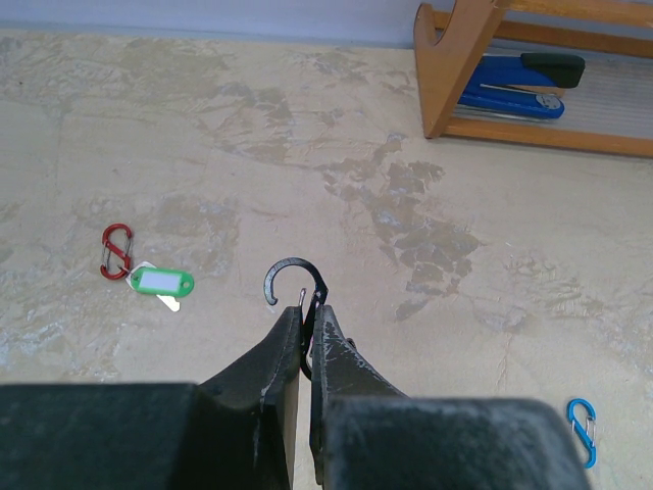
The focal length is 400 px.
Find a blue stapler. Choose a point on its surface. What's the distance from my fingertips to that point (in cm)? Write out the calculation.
Where the fingertips would meet: pixel (309, 315), depth ≈ 14.8 cm
Blue stapler: pixel (488, 91), depth ≈ 43.9 cm
Ahead = object depth - fingertip depth = 43.9 - 14.8 = 29.1 cm
Right of the fingertips ≈ 18.3 cm
Down from the fingertips ≈ -20.0 cm
Straight-line distance = sqrt(ahead^2 + right^2 + down^2) = sqrt(29.1^2 + 18.3^2 + (-20.0)^2) = 39.8 cm
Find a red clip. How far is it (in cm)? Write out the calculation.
Position in the image: (109, 249)
Edge pixels: (103, 250), (129, 252)
Size in the image = sqrt((129 - 103)^2 + (252 - 250)^2) = 26 px
Real size ≈ 2.2 cm
Distance from the camera = focal length * real size / size in the image = 400 * 2.2 / 26 = 33.8 cm
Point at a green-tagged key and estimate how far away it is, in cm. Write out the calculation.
Position in the image: (148, 280)
Edge pixels: (132, 279), (193, 285)
Size in the image = sqrt((193 - 132)^2 + (285 - 279)^2) = 61 px
Real size ≈ 4.9 cm
Distance from the camera = focal length * real size / size in the image = 400 * 4.9 / 61 = 32.1 cm
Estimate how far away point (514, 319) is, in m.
0.351
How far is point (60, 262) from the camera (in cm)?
32.3
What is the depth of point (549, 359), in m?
0.339
